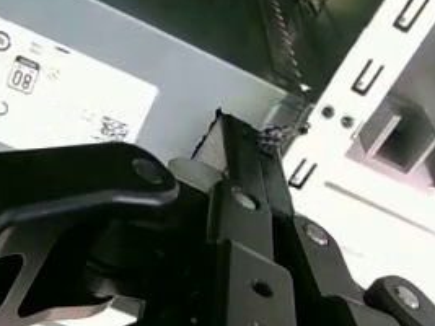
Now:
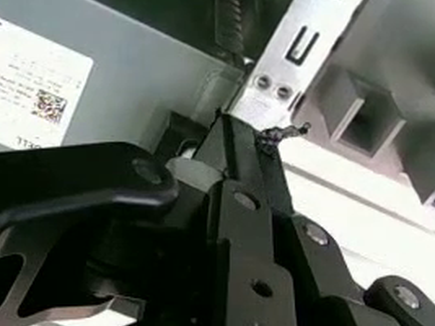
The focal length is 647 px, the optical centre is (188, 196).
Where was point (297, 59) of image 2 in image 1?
[362, 90]
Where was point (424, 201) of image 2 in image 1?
out of view
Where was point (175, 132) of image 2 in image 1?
hidden
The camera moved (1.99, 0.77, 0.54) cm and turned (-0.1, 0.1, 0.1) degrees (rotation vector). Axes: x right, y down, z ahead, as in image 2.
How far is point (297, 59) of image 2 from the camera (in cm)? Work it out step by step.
In image 1: (362, 90)
Lens distortion: small
Without the rotation = (362, 90) rotated by (0.1, -0.1, -0.1) degrees = (361, 89)
Disparity in x = 361 − 297 = 64 px
Pixels from centre = 361 − 188 = 173 px
Depth = (focal length × move right − pixels from centre × move ahead) / disparity = (647 × 1.99 − 173 × 0.54) / 64 = (1287.53 − 93.42) / 64 = 1194.11 / 64 = 18.7 cm
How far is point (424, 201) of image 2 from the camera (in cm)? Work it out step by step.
In image 1: out of view, so can't triangulate
Depth ≈ 36.2 cm
